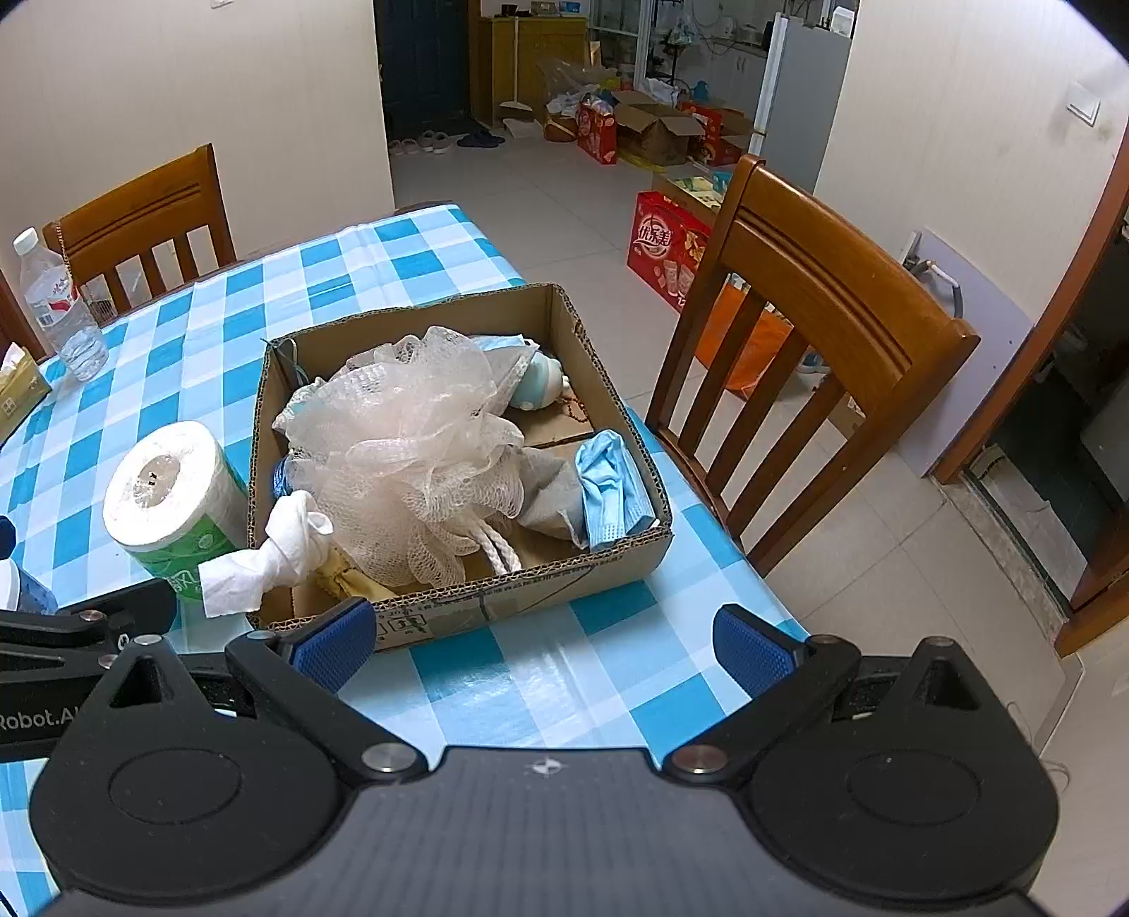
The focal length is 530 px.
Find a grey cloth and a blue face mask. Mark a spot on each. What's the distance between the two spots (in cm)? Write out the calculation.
Grey cloth: at (554, 498), depth ≈ 32.9 cm
Blue face mask: at (617, 504), depth ≈ 31.5 cm
Gap in the image plane ≈ 3.8 cm
Depth gap = 32.9 - 31.5 = 1.4 cm
Straight-line distance = √(gap in the image plane² + depth gap²) = √(3.8² + 1.4²) = 4.0 cm
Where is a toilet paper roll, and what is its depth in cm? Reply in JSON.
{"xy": [174, 504], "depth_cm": 25.8}
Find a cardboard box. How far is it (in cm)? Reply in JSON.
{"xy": [656, 132], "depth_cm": 243.3}
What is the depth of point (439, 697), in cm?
29.8
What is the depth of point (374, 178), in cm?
181.2
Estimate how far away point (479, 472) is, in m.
0.287
